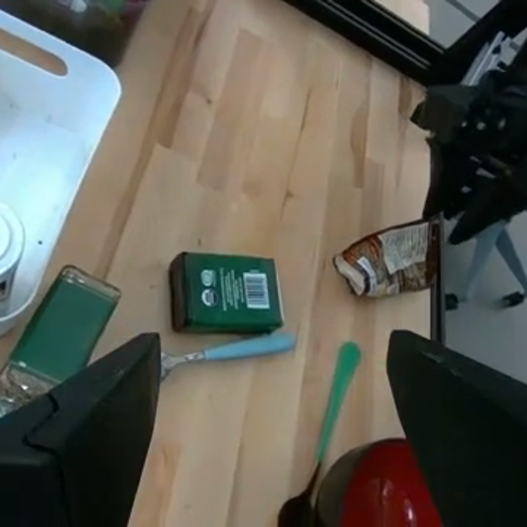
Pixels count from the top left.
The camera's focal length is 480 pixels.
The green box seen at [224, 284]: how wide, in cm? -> 6.0 centimeters
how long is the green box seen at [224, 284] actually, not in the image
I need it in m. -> 0.085 meters
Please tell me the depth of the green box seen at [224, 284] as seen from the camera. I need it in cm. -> 36.3 centimeters
